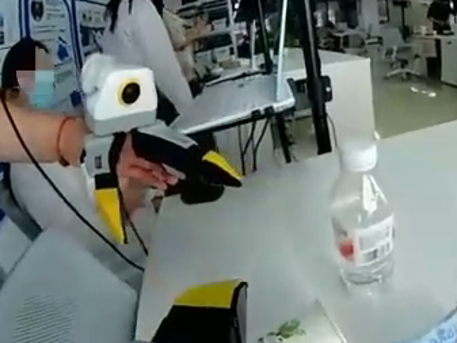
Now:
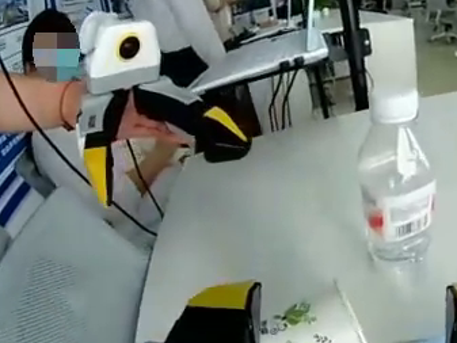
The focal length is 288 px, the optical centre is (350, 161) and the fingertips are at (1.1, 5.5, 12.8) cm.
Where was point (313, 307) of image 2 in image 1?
[302, 322]
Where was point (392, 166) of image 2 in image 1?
[358, 204]
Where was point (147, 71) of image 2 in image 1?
[145, 115]
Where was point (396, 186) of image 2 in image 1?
[363, 220]
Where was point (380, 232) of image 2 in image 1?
[351, 259]
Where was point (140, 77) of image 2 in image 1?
[139, 121]
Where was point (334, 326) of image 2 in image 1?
[321, 337]
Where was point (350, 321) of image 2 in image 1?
[334, 332]
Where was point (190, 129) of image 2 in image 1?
[187, 171]
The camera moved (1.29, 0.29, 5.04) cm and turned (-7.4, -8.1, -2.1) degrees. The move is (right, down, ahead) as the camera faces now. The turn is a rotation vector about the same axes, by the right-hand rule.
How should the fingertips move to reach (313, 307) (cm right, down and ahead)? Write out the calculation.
In image 1: (302, 322)
Lens distortion: too large to triangulate
Depth: about 18.2 cm
Right of the camera: about -2.6 cm
Down from the camera: about 10.3 cm
Offset = (right, down, depth) - fingertips = (-2.6, 10.3, 18.2) - (1.1, 5.5, 12.8) = (-3.7, 4.8, 5.4) cm
Would the fingertips close on that exact spot? no
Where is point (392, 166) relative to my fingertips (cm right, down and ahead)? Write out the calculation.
In image 1: (358, 204)
Lens distortion: small
Without the rotation = (358, 204) rotated by (7.4, 8.1, 2.1) degrees = (398, 168)
Parallax in x = 398 - 392 = 6 px, too small to triangulate
Depth: about 19.0 cm
Right of the camera = (x - centre x) * depth / focal length = (392 - 350) * 19.0 / 288 = 2.8 cm
Down from the camera = (y - centre y) * depth / focal length = (166 - 161) * 19.0 / 288 = 0.3 cm
Offset = (right, down, depth) - fingertips = (2.8, 0.3, 19.0) - (1.1, 5.5, 12.8) = (1.7, -5.2, 6.2) cm
Would the fingertips close on that exact spot? no
